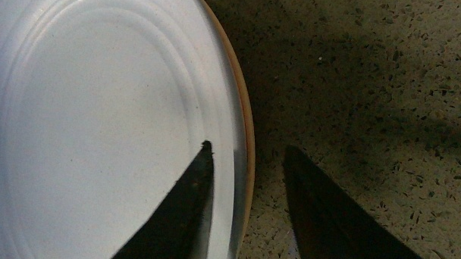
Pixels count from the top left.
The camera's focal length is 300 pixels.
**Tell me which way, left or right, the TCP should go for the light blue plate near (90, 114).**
left

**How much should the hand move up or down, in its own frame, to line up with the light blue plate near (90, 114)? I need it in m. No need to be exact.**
0.03 down

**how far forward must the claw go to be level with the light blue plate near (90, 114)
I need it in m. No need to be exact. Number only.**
0.06

